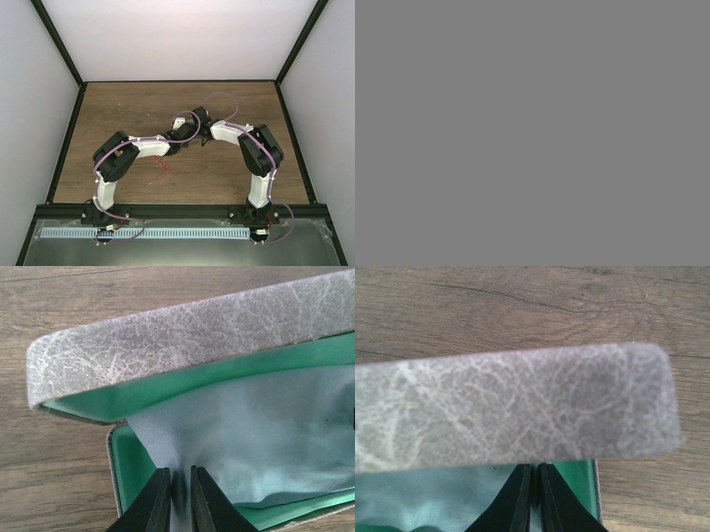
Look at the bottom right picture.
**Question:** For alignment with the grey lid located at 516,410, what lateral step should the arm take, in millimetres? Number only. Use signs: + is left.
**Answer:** 3

